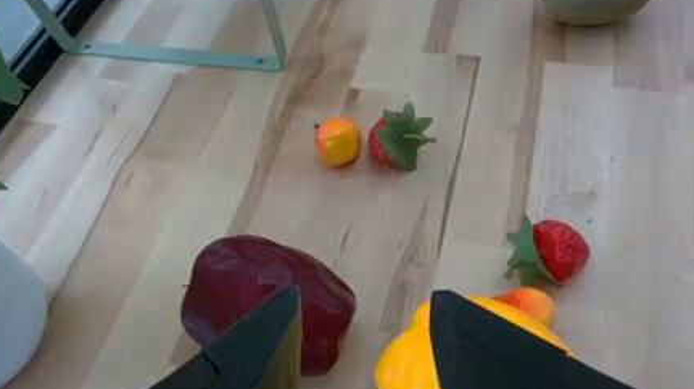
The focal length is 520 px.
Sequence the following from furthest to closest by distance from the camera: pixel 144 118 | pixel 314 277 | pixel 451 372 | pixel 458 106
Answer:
pixel 144 118, pixel 458 106, pixel 314 277, pixel 451 372

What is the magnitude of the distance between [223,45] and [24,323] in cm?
26.2

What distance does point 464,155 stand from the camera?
0.337 m

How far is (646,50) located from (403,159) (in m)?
0.192

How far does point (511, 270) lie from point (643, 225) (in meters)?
0.079

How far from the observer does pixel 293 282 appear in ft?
0.787

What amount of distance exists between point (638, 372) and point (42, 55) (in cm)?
49.1

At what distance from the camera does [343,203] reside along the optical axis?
1.074 feet

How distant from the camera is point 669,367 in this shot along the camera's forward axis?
0.250m

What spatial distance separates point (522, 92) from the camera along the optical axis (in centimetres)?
36.1

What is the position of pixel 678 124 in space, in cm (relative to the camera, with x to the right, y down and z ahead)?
(20.3, -4.3, 33.1)

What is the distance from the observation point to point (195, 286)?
0.238 metres

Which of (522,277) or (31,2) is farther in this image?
(31,2)

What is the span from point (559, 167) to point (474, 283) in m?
0.095

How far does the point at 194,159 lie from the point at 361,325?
0.564 ft

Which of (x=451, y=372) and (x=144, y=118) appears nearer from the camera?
(x=451, y=372)

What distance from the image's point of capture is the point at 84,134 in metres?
0.393

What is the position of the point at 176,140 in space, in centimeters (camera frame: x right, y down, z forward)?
(-12.5, -3.9, 37.7)

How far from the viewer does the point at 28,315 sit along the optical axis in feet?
0.901

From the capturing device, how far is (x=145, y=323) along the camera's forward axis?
29.5 cm

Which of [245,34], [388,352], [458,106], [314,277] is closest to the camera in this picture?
[388,352]

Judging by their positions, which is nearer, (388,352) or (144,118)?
(388,352)

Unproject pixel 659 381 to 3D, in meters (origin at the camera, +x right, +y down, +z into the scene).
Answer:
(0.146, 0.088, 0.247)
